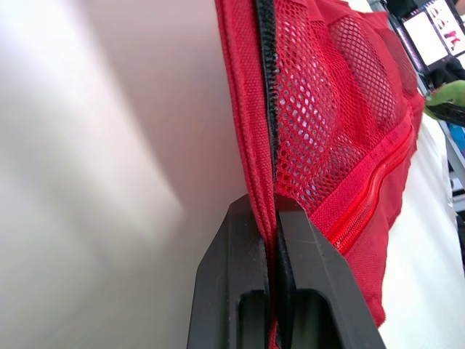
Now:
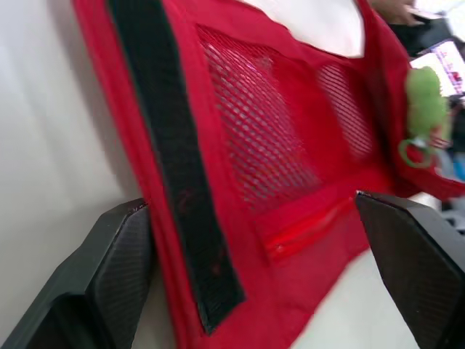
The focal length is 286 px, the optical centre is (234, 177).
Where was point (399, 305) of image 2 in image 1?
on the gripper
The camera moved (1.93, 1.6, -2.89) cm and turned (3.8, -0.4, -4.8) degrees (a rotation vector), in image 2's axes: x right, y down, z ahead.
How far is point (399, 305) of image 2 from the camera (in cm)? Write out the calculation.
In image 1: it moves with the camera, so can't triangulate
Depth by eye ≈ 7.6 cm
